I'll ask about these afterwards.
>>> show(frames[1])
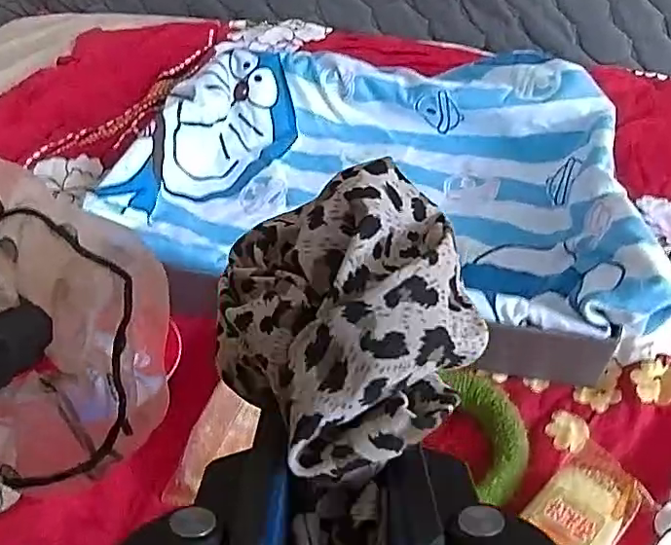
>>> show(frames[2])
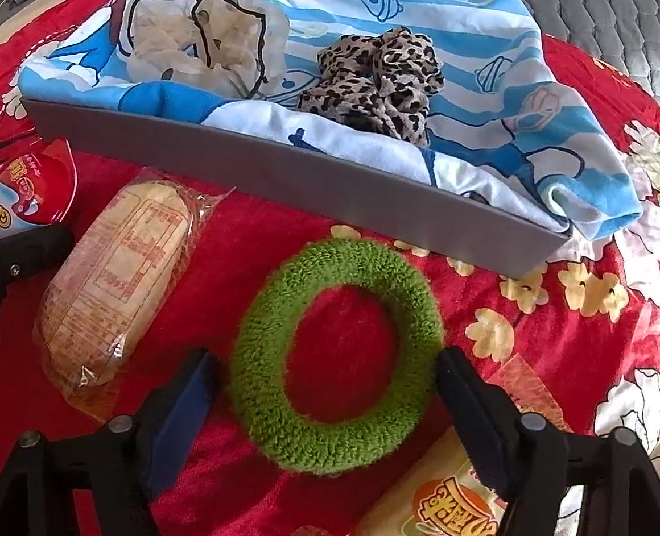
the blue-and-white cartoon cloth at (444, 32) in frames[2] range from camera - 0.22 m
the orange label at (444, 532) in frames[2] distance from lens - 0.08 m
